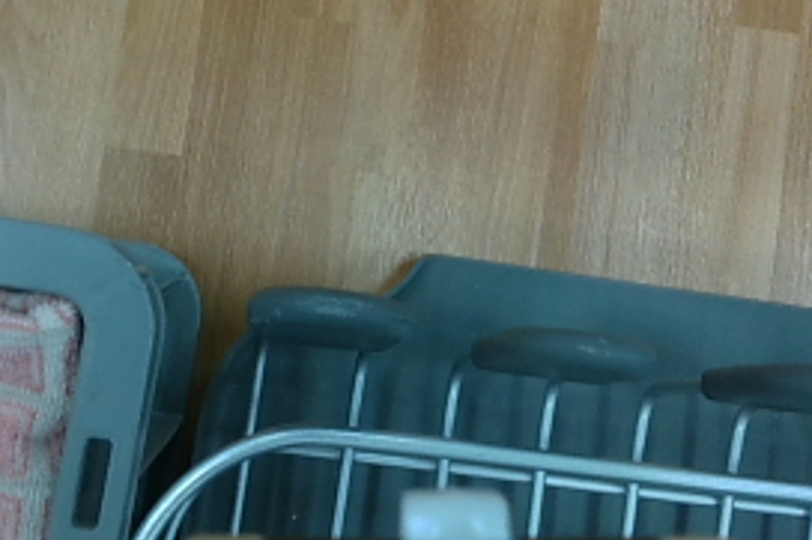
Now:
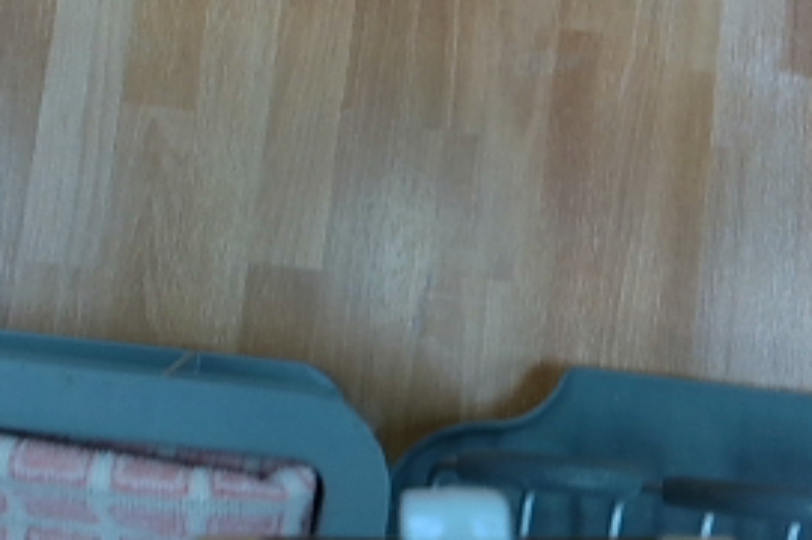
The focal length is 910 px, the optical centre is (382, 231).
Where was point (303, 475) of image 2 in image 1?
[60, 310]
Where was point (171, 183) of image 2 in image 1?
[26, 63]
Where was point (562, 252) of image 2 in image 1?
[436, 145]
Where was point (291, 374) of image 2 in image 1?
[140, 257]
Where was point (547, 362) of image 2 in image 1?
[416, 255]
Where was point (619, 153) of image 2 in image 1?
[499, 45]
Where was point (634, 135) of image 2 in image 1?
[515, 27]
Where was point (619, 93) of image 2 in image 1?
out of view
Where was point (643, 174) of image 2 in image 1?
[524, 67]
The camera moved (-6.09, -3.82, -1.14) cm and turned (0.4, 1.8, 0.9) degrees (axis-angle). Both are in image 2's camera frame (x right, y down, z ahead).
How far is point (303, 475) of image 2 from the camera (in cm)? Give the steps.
Same point in image 1: (60, 310)
Lens distortion: small
Without the rotation = (60, 310) rotated by (-0.4, -1.8, -0.9) degrees = (29, 323)
Parallax in x = 29 - 303 = -274 px
Pixels from centre = 29 - 382 = -353 px
Depth = (focal length × move right - pixels from centre × move ahead) / parallax = (910 × (-6.09) - (-353) × (-1.14)) / (-274) = (-5541.9 - 402.42) / (-274) = -5944.32 / (-274) = 21.7 cm
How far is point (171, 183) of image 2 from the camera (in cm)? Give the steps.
Same point in image 1: (26, 63)
Lens distortion: small
Without the rotation = (26, 63) rotated by (-0.4, -1.8, -0.9) degrees = (-10, 73)
Parallax in x = -10 - 171 = -181 px
Pixels from centre = -10 - 382 = -392 px
Depth = (focal length × move right - pixels from centre × move ahead) / parallax = (910 × (-6.09) - (-392) × (-1.14)) / (-181) = (-5541.9 - 446.88) / (-181) = -5988.78 / (-181) = 33.1 cm
